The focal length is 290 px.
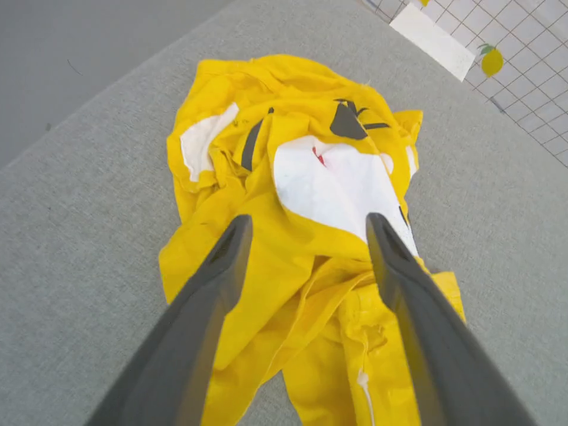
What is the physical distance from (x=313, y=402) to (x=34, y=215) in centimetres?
21.2

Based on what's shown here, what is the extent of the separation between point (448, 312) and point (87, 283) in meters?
0.198

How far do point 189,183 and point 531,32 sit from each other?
0.821 m

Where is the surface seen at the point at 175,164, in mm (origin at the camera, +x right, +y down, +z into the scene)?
(-73, -33, 198)

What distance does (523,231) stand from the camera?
0.824ft

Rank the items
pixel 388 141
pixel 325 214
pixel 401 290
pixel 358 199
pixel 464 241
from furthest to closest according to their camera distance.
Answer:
pixel 464 241 → pixel 388 141 → pixel 358 199 → pixel 325 214 → pixel 401 290

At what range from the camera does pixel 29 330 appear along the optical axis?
0.172m

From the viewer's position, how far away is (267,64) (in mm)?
229

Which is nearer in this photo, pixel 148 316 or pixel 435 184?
pixel 148 316

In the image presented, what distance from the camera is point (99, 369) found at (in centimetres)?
17.1

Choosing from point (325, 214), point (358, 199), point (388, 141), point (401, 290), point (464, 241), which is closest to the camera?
point (401, 290)

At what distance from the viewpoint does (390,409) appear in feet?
0.492

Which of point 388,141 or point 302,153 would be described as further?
point 388,141

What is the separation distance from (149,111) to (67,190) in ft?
0.266

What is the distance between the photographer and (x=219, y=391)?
159 mm

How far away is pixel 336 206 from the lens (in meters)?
0.155

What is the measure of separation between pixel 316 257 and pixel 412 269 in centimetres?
7.7

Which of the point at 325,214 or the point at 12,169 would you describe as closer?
the point at 325,214

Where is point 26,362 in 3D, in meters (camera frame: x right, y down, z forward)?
(-0.148, 0.086, 0.168)

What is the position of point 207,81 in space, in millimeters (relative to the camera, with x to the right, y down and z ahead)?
(-57, -99, 215)

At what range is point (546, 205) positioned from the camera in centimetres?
27.2

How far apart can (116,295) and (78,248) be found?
4.0cm

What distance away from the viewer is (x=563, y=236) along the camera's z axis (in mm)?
263
